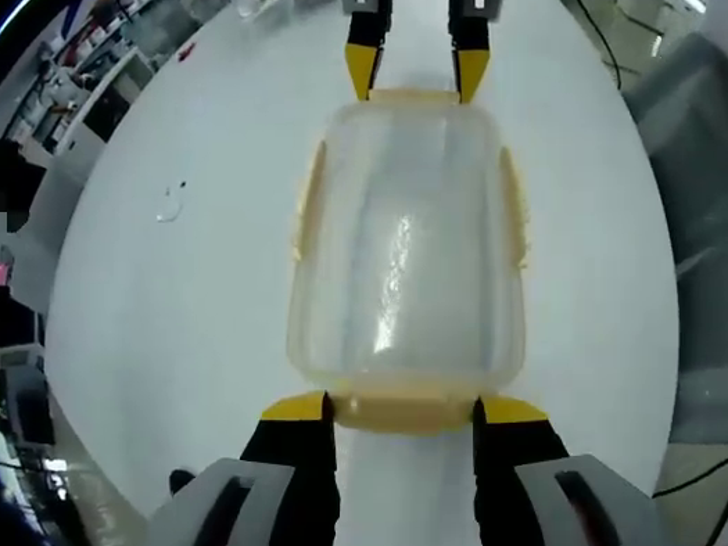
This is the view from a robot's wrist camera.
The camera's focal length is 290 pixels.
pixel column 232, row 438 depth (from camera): 0.229 m
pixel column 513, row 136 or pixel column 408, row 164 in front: pixel column 408, row 164
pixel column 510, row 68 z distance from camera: 0.277 m
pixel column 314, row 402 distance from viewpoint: 0.100 m
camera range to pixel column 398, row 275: 0.194 m
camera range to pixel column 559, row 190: 0.219 m
